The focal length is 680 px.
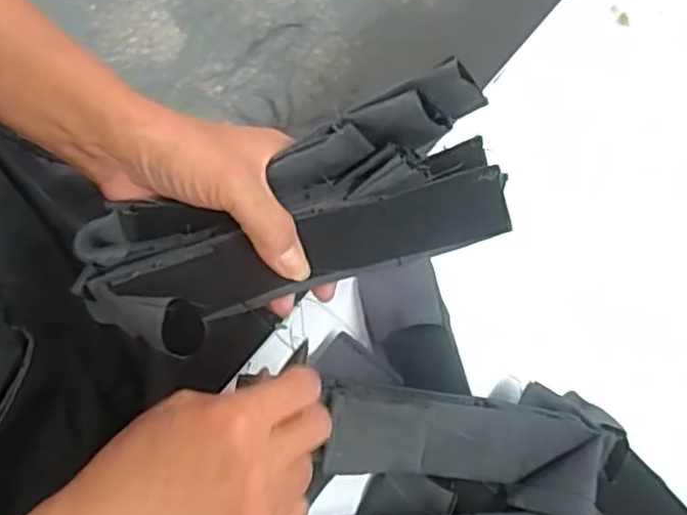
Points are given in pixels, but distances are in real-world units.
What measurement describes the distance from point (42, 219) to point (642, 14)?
424 millimetres

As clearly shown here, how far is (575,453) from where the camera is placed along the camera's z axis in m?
0.37

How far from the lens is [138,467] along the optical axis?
0.894 feet

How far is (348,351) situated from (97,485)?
16.9cm

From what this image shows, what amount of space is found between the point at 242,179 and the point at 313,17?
1078mm

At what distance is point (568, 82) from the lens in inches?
18.61

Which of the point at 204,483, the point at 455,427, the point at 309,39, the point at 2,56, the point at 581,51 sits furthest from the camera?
the point at 309,39

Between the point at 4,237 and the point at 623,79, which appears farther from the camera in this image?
the point at 623,79

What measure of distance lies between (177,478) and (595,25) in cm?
39.7

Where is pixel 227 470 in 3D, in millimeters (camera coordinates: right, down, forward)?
(-45, 81, 265)

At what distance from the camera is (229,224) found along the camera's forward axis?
32.1cm

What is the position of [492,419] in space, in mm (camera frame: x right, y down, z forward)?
(78, 84, 371)

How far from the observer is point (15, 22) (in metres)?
0.29

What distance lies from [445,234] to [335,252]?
0.05 m

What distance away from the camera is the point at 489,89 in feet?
1.49

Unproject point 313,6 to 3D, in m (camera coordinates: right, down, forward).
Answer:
(-0.060, -0.487, 1.294)

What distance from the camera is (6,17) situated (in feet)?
0.94

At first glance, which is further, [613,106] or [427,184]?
[613,106]

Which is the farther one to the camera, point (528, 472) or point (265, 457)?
point (528, 472)

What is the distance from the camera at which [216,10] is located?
4.163 ft

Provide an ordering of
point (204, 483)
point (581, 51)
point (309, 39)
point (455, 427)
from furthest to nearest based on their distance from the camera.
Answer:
1. point (309, 39)
2. point (581, 51)
3. point (455, 427)
4. point (204, 483)

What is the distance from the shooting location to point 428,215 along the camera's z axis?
31.2cm

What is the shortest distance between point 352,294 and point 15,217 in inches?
8.12
